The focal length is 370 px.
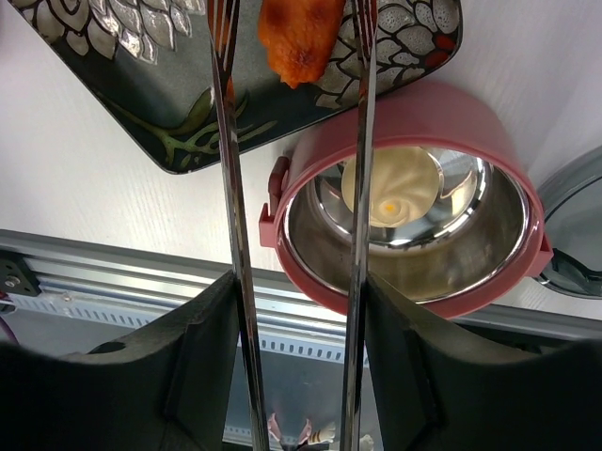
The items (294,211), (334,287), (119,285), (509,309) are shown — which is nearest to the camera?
(294,211)

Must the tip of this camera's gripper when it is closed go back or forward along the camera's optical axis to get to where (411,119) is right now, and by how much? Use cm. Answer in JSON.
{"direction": "forward", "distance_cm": 2.1}

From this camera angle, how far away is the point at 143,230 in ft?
1.067

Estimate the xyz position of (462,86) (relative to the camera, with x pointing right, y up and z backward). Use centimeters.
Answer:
(8.7, 7.9, -20.2)

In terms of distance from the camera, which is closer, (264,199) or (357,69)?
(357,69)

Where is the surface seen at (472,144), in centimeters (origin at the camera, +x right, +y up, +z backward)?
(7.2, 3.7, -15.8)

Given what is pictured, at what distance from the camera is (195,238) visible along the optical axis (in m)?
0.322

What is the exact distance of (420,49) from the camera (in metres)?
0.171

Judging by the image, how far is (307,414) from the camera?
0.574 meters

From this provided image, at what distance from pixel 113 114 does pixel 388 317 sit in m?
0.200

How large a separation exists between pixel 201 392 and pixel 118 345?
2.5 cm

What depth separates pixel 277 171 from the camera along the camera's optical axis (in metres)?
0.231

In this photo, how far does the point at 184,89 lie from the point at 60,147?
0.415 ft

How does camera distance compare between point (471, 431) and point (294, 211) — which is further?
point (294, 211)

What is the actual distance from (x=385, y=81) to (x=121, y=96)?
150 mm

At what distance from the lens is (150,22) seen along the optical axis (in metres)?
0.192

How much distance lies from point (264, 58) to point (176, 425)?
0.179 metres

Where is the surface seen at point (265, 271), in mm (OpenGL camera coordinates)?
(-36, -39, -343)

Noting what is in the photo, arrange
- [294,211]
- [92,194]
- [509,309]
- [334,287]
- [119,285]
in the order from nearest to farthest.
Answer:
[294,211] → [334,287] → [92,194] → [509,309] → [119,285]

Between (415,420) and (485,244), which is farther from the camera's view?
(485,244)

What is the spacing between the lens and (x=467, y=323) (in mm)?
354

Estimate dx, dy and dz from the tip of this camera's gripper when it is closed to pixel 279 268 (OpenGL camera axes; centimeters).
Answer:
(-2.1, -1.6, -18.8)

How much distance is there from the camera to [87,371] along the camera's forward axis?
4.5 centimetres

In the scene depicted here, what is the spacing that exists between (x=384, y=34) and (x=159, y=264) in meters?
0.285

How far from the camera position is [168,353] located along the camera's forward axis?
0.235ft

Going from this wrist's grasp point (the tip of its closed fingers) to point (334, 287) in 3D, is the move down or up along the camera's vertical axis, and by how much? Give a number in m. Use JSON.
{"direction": "down", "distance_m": 0.021}

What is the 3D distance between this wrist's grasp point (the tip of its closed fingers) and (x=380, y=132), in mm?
74
